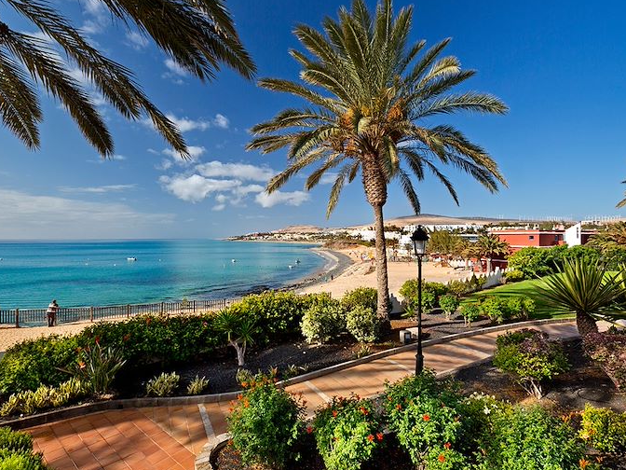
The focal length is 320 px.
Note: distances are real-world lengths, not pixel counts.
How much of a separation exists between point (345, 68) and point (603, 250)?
25.5 meters

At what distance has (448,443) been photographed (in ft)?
10.5

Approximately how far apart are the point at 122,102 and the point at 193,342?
17.9 feet

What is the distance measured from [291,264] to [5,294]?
42.5 m

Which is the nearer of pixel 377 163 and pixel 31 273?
pixel 377 163

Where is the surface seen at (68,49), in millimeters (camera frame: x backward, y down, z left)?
(-5538, -3195, 4219)

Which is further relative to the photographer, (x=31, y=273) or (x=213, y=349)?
(x=31, y=273)

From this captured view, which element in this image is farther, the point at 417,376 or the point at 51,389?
the point at 51,389

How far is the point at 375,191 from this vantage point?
10185mm

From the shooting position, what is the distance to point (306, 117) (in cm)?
968

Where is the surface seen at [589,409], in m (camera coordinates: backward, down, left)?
(-3.89, 2.19, -3.47)

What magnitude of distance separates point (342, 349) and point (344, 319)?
89cm

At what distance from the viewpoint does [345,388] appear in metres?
6.49

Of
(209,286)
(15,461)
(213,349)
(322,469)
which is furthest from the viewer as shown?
(209,286)

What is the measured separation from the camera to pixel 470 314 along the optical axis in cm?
1103

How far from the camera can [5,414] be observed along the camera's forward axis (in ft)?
17.4

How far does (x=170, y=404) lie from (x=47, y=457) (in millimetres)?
1798

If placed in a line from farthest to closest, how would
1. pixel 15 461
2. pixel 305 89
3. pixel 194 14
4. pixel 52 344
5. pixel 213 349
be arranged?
pixel 305 89
pixel 213 349
pixel 52 344
pixel 194 14
pixel 15 461

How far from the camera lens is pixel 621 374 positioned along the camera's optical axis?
4757 mm

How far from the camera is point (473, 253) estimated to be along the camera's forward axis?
111ft

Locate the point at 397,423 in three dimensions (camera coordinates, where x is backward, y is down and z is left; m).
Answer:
(-3.55, 2.14, -0.96)

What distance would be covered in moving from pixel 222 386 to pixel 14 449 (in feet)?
12.0

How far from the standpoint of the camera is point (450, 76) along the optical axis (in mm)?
9325
